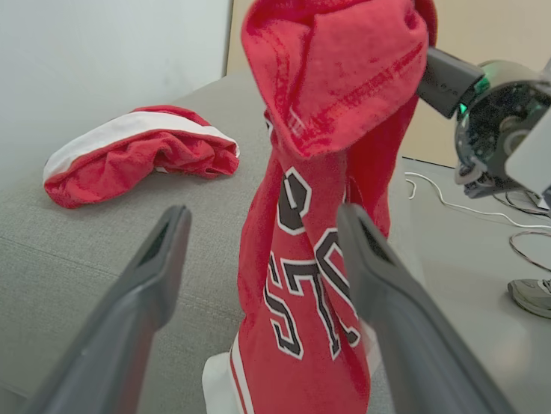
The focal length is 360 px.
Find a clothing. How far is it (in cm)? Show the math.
Location: (159, 139)
Opposite edges: (43, 171), (222, 133)
Size in the image = sqrt((222 - 43)**2 + (171 - 133)**2) = 183 px
Actual size ~ 21.2 cm
Depth = focal length * actual size / size in the image = 360 * 21.2 / 183 = 41.7 cm
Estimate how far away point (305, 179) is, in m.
0.154
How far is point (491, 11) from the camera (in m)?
1.274
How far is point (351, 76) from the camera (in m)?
0.138
